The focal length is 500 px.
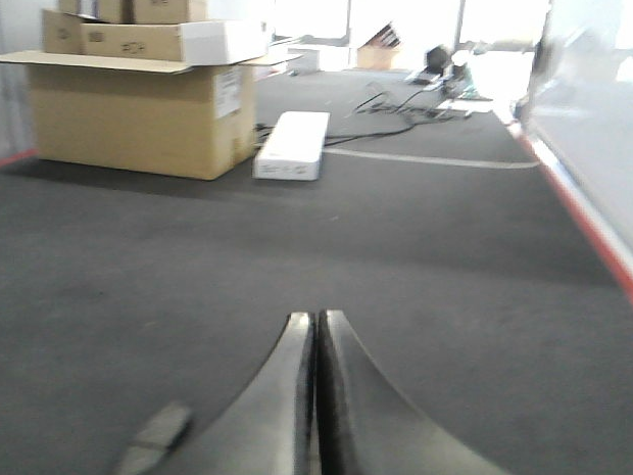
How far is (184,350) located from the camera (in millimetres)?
568

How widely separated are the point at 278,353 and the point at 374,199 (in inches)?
37.88

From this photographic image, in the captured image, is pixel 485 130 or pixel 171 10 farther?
pixel 485 130

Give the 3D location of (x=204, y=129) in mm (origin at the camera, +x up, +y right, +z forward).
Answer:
(230, -237, 1071)

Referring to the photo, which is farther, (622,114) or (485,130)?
(485,130)

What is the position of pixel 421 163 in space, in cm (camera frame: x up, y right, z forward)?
(19.2, 27.2, 131.5)

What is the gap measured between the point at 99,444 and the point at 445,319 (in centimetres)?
41.1

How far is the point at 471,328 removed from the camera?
0.630 meters

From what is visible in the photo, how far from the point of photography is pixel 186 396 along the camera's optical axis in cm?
50.2

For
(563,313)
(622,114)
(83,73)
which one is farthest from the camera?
(83,73)

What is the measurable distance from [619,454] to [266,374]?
1.595 feet

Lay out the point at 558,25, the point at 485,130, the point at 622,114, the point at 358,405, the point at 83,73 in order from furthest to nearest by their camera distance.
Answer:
1. the point at 485,130
2. the point at 558,25
3. the point at 83,73
4. the point at 622,114
5. the point at 358,405

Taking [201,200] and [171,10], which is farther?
[171,10]

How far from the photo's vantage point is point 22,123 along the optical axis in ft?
4.268

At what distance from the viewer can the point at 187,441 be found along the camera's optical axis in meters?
0.456

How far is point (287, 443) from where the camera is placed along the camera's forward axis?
2.85 inches

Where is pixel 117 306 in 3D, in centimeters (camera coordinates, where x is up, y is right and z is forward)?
(-8.8, -25.0, 64.5)

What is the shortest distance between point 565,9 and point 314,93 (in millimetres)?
1234

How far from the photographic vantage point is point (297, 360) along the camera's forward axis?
98 mm

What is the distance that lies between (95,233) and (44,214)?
14.1 centimetres

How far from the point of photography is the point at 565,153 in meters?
1.280

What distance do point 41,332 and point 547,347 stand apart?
0.586m

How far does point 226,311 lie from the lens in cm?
64.5
